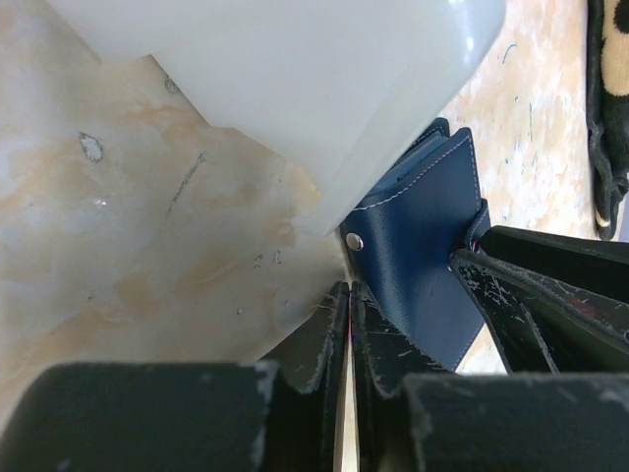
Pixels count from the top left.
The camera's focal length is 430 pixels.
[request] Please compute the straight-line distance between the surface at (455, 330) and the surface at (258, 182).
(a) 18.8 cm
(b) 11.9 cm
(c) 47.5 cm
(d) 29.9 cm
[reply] b
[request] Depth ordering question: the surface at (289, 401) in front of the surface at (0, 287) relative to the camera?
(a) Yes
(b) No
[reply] a
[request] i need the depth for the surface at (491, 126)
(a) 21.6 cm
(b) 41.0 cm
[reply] a
